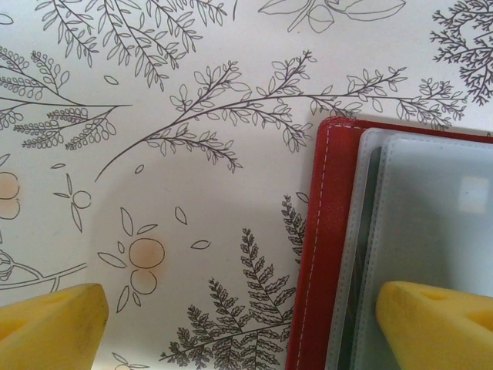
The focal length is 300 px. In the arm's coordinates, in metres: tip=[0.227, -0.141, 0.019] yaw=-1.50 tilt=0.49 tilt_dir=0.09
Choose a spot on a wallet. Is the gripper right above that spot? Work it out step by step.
Wallet: pixel (401, 203)
Where the gripper would land: (255, 286)
Gap right in the picture ≈ 0.045 m
Gap up in the picture ≈ 0.028 m
Picture right, in the arm's axes = (cos(yaw), sin(yaw)) = (cos(-1.50), sin(-1.50)) = (0.071, -0.997)
Picture up, in the arm's axes = (-sin(yaw), cos(yaw)) = (0.997, 0.071)
Move = gap right · picture right + gap up · picture up = 0.045 · (0.071, -0.997) + 0.028 · (0.997, 0.071) = (0.031, -0.043) m
Goal = tip + move = (0.227, -0.141) + (0.031, -0.043) = (0.258, -0.184) m
Distance to move = √(0.031² + (-0.043)²) = 0.053 m
Lined up (within 0.02 m)? 0.053 ≥ 0.02, so no
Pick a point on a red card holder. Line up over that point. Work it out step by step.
Red card holder: pixel (340, 134)
Where the gripper would land: (255, 286)
Gap right in the picture ≈ 0.028 m
Gap up in the picture ≈ 0.051 m
Picture right, in the arm's axes = (cos(yaw), sin(yaw)) = (cos(-1.50), sin(-1.50)) = (0.071, -0.997)
Picture up, in the arm's axes = (-sin(yaw), cos(yaw)) = (0.997, 0.071)
Move = gap right · picture right + gap up · picture up = 0.028 · (0.071, -0.997) + 0.051 · (0.997, 0.071) = (0.053, -0.024) m
Goal = tip + move = (0.227, -0.141) + (0.053, -0.024) = (0.280, -0.165) m
Distance to move = √(0.053² + (-0.024)²) = 0.058 m
Lined up to begin with (within 0.02 m)? 0.058 ≥ 0.02, so no
